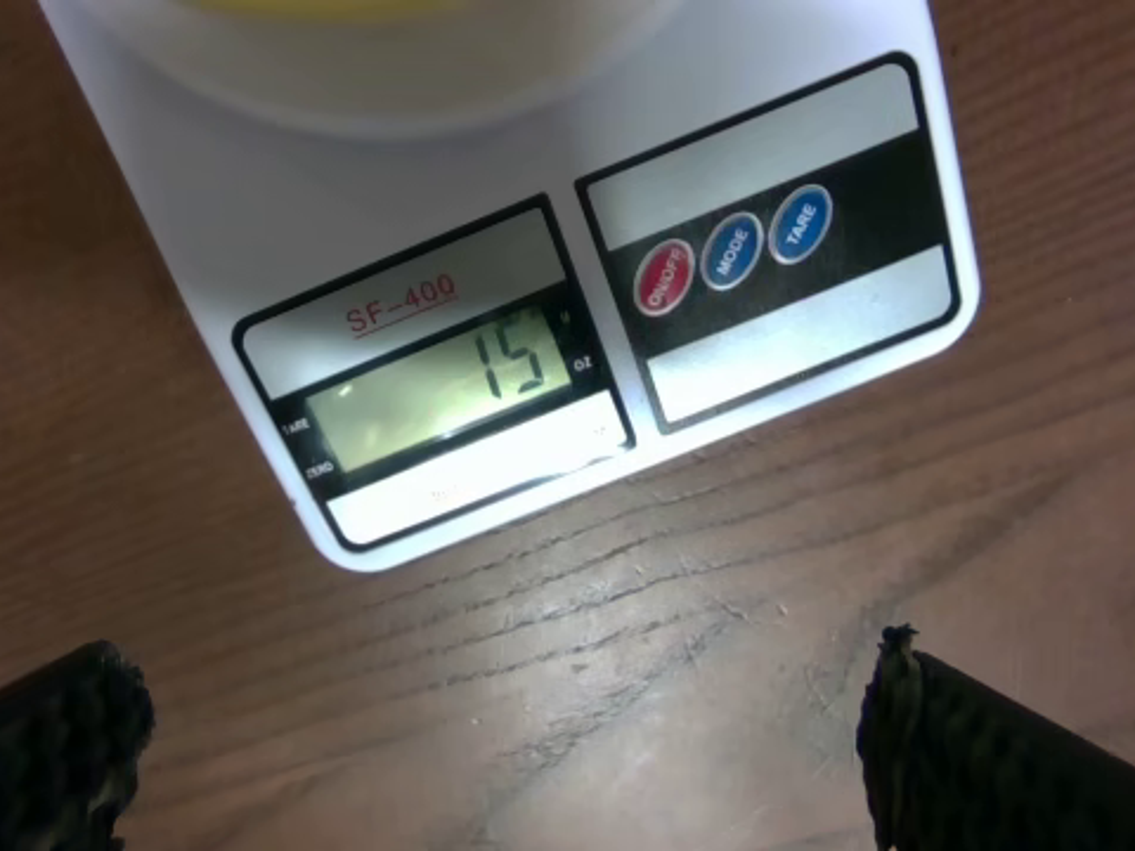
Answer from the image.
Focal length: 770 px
Quick one: the display located at x=490, y=367 narrower than 4 cm?
yes

Could you work out how the display located at x=490, y=367 must move to reach the scale located at x=533, y=270, in terms of the camera's left/right, up/down and forward/back? [centimeters] Count right and up and forward as positive.
[+0.8, +1.9, -0.6]

